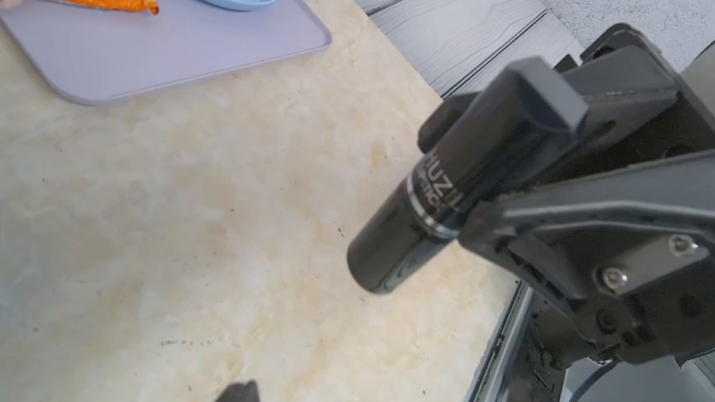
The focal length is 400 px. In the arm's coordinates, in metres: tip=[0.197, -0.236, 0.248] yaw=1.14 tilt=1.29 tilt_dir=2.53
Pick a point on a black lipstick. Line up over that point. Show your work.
Black lipstick: pixel (430, 197)
Spot straight below the gripper: below the image
Gap right in the image: about -0.003 m
Gap up in the image: about 0.031 m
Image right, in the arm's axes = (cos(yaw), sin(yaw)) = (cos(1.14), sin(1.14)) = (0.418, 0.909)
Image up, in the arm's axes = (-sin(yaw), cos(yaw)) = (-0.909, 0.418)
Move = gap right * image right + gap up * image up = -0.003 * (0.418, 0.909) + 0.031 * (-0.909, 0.418) = (-0.029, 0.010) m
Target = tip + move = (0.197, -0.236) + (-0.029, 0.010) = (0.168, -0.226) m
Distance to move = sqrt((-0.029)^2 + 0.010^2) = 0.031 m
Lined up before the move (within 0.02 m)? 0.031 >= 0.02, so no
